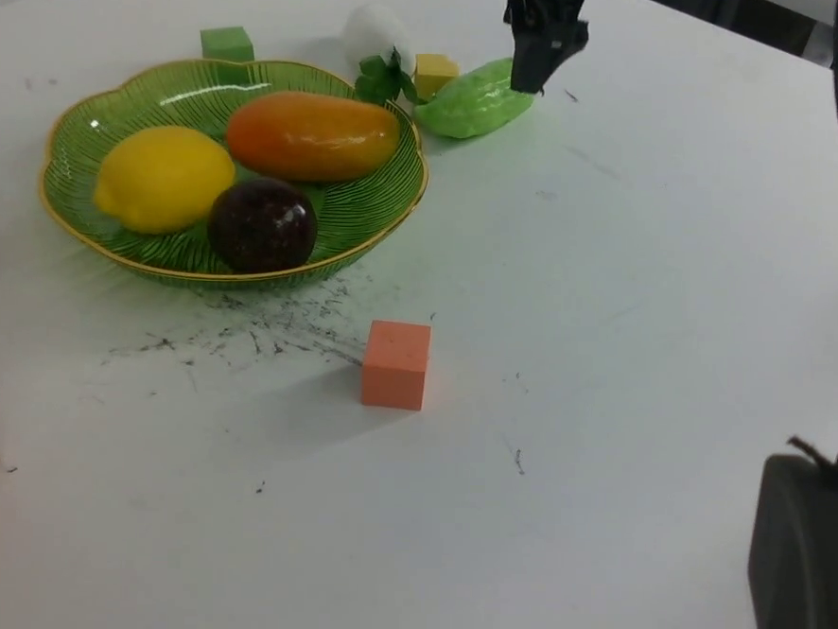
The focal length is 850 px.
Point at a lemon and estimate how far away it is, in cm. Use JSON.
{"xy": [167, 168], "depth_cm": 51.0}
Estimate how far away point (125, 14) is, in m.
0.742
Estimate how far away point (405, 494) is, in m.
0.440
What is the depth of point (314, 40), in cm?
75.2
